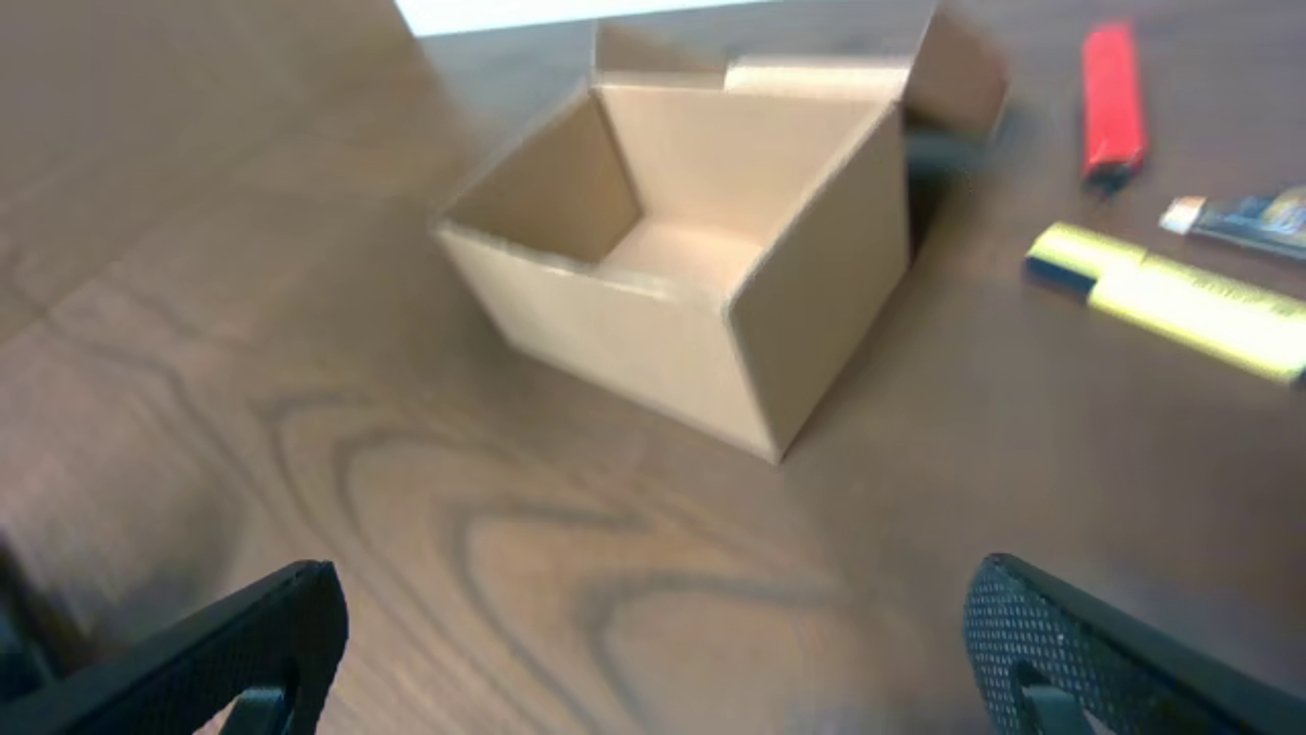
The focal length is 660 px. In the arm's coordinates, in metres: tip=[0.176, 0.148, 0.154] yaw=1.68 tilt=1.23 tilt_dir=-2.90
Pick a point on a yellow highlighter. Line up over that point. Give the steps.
Yellow highlighter: at (1235, 319)
Where the gripper would land: below the image
Error right in the image ≈ 0.188 m
Error up in the image ≈ 0.150 m
Image right, in the arm's axes = (cos(yaw), sin(yaw)) = (cos(1.68), sin(1.68)) = (-0.109, 0.994)
Image up, in the arm's axes = (-sin(yaw), cos(yaw)) = (-0.994, -0.109)
Move = error right × image right + error up × image up = 0.188 × (-0.109, 0.994) + 0.150 × (-0.994, -0.109) = (-0.170, 0.171) m
New position = tip + move = (0.176, 0.148) + (-0.170, 0.171) = (0.006, 0.319) m
Distance to move = √((-0.170)² + 0.171²) = 0.241 m
Lined up already (within 0.02 m)? 0.241 ≥ 0.02, so no
